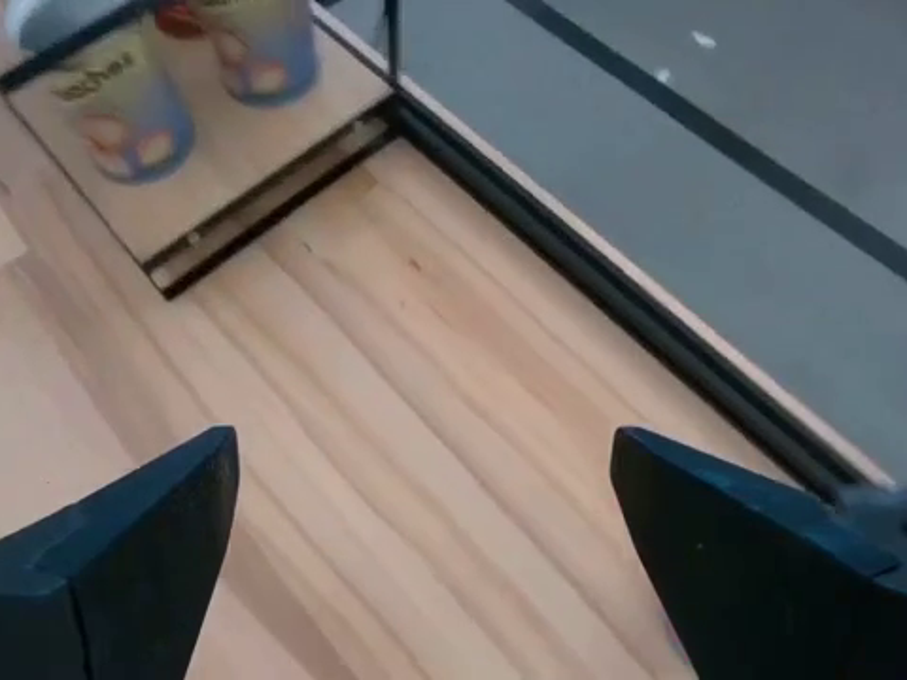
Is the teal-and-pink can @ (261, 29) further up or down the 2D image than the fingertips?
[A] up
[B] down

[A] up

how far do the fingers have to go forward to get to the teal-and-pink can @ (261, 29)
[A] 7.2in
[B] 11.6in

[B] 11.6in

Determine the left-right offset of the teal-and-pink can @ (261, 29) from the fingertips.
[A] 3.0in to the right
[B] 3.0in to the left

[B] 3.0in to the left

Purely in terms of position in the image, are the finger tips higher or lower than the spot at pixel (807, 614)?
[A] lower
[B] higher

[B] higher

